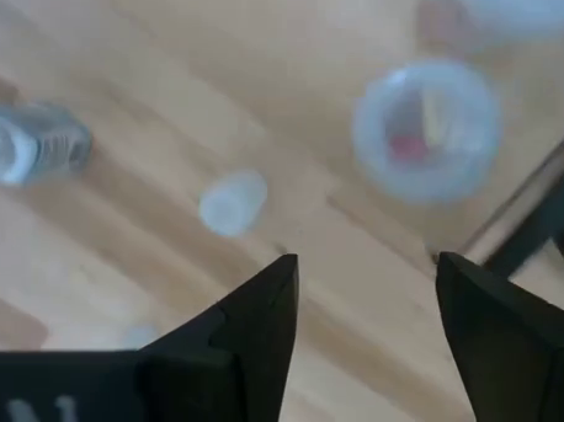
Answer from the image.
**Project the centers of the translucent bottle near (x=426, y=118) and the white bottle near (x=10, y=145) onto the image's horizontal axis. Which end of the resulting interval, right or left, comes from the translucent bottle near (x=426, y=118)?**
right

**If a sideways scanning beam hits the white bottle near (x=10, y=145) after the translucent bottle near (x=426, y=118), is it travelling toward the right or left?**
left

